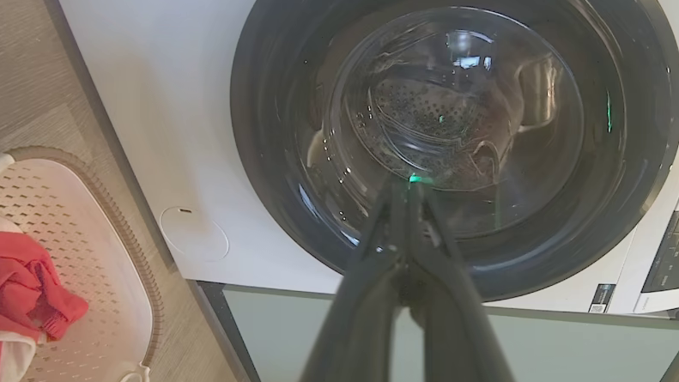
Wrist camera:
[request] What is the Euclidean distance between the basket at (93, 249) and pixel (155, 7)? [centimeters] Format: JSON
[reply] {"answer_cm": 27.2}
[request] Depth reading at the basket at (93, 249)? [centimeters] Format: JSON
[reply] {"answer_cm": 50.7}
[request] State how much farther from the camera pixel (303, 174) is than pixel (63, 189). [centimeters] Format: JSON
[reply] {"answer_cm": 8.0}
